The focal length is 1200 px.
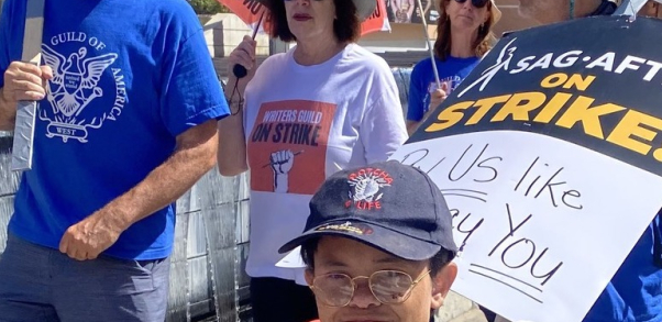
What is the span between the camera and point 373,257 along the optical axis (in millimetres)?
1974

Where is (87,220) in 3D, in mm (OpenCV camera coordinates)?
(-655, 160, 3296)

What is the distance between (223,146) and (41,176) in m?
0.66

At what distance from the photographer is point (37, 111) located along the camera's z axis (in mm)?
3437

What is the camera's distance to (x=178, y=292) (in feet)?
17.5

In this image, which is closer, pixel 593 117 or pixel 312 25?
pixel 593 117

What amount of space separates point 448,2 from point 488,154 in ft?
8.50

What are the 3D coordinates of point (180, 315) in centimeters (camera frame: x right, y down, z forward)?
(-66, 69, 538)

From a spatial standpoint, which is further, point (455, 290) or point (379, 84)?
point (379, 84)

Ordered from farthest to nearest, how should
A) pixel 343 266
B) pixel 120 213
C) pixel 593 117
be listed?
pixel 120 213, pixel 593 117, pixel 343 266

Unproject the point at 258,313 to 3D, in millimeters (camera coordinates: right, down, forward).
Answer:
(-227, 486, 3846)

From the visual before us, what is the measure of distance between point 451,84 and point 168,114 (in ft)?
6.01

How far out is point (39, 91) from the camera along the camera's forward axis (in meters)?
3.30

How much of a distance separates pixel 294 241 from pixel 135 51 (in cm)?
150

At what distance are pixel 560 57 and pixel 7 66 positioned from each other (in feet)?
5.35

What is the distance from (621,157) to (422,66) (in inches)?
95.1

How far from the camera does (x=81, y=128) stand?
3384 millimetres

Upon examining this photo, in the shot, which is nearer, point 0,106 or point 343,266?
point 343,266

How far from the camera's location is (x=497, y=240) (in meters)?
2.32

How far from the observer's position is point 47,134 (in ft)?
11.3

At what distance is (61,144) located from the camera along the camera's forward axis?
3417 mm

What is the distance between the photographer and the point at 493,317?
4415mm

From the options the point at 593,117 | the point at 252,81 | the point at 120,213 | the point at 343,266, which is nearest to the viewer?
the point at 343,266
